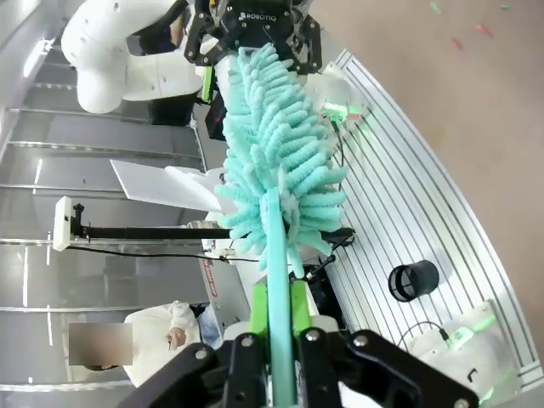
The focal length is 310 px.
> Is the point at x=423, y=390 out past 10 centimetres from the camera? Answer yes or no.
No.
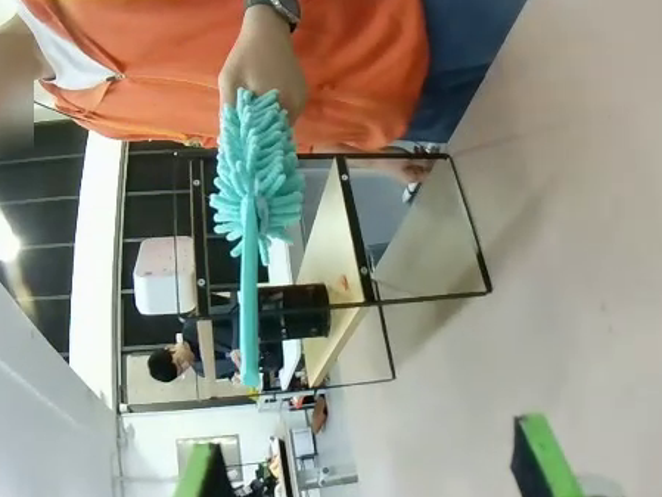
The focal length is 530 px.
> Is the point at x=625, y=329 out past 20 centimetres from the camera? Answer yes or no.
Yes.
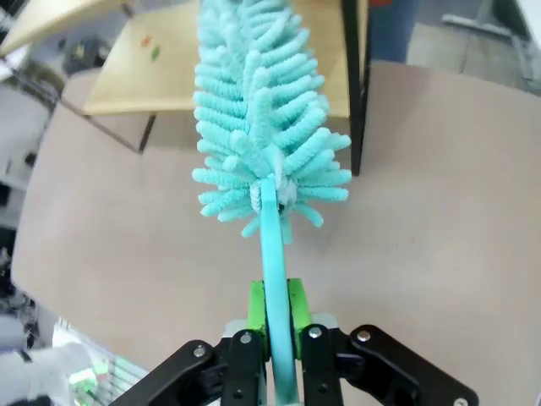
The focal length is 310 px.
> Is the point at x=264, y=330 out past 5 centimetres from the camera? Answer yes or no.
Yes.
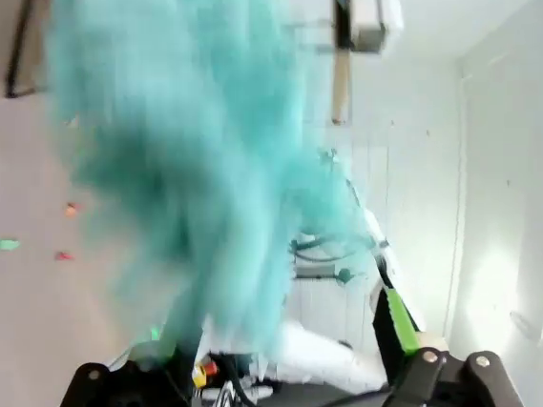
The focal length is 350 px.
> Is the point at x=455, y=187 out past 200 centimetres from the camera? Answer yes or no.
Yes.
